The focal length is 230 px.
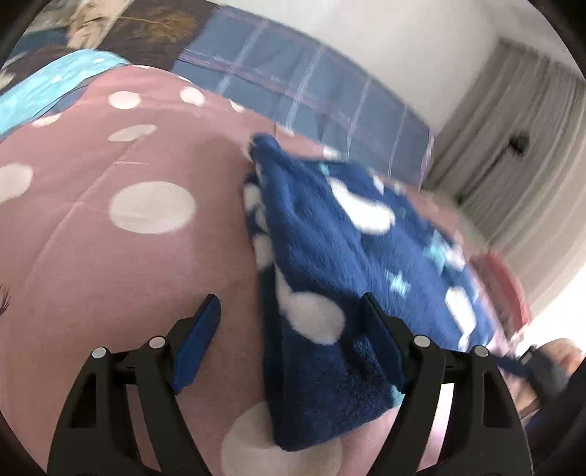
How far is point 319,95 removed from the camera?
86.2cm

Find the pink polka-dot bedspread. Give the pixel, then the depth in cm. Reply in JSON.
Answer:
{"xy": [121, 264], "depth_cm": 10.3}

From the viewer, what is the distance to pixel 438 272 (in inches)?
8.25

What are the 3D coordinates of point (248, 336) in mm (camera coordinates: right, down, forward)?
(-23, 54, 115)

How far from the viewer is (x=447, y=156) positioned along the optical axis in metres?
1.306

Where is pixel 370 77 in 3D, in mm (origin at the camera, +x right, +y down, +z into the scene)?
(436, -874, 934)

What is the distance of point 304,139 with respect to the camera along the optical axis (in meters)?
0.753

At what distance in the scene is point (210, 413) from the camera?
0.249 ft

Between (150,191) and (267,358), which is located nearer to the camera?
(267,358)

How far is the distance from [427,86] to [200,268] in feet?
5.703

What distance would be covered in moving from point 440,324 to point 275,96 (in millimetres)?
940

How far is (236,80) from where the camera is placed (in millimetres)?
718

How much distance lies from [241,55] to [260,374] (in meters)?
1.053

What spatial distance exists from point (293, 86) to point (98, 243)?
38.39 inches

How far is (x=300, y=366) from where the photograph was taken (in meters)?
0.089

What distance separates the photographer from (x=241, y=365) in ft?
0.332

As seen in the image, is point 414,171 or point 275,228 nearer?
point 275,228
